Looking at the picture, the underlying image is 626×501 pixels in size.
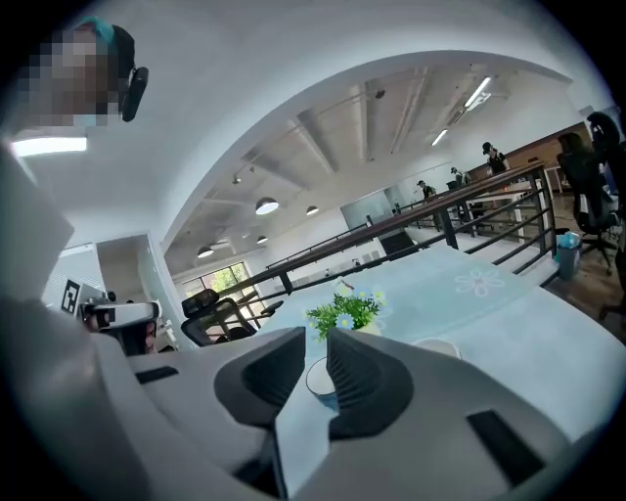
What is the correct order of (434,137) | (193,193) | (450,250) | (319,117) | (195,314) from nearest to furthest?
(450,250) → (195,314) → (193,193) → (319,117) → (434,137)

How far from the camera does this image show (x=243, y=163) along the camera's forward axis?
307.6 cm

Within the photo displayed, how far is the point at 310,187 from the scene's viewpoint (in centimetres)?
641.2

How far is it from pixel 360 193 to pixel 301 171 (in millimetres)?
2831

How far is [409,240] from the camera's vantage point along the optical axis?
18.121 ft

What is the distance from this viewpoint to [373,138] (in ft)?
13.78

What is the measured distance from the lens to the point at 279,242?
7.74 m

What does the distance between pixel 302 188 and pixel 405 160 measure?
15.267ft

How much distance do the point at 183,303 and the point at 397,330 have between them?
151.4 cm

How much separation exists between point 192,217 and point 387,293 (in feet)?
17.89

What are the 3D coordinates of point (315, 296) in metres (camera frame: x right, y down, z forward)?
(0.001, 0.255, 0.827)

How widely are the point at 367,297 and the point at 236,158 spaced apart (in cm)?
170.9

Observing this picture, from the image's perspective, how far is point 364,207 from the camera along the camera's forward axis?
669.6 centimetres

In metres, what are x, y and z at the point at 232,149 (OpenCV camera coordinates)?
(-0.789, -0.983, 1.129)

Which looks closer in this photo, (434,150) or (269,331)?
(269,331)

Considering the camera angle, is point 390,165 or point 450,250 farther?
point 390,165

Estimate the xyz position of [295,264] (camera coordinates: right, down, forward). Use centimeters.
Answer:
(-15.9, 10.0, 120.1)

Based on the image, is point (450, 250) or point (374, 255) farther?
point (374, 255)

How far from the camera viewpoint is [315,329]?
11.69 inches

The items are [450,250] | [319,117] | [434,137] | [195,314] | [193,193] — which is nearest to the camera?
[450,250]

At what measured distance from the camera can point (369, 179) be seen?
597.3 centimetres

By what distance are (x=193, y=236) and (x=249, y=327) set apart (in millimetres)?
5340

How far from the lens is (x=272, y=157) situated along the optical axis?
356.4 centimetres
